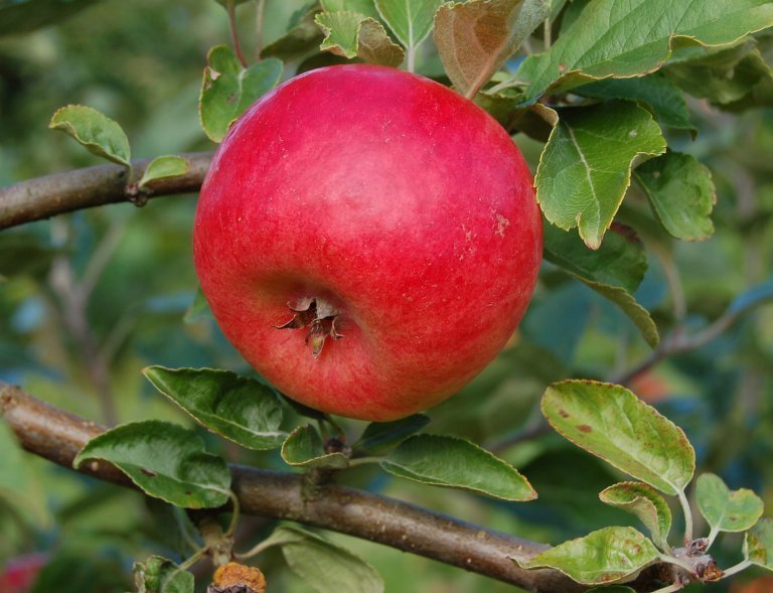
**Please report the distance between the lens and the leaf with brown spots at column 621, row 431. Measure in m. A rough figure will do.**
About 0.34 m

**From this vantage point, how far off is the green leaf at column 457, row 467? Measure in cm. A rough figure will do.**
About 34 cm

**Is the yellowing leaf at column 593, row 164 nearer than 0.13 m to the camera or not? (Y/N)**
N

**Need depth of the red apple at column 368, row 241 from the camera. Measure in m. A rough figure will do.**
About 0.31 m

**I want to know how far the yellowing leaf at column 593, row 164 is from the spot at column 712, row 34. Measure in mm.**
About 38 mm

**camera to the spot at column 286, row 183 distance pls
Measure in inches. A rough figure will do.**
About 12 in

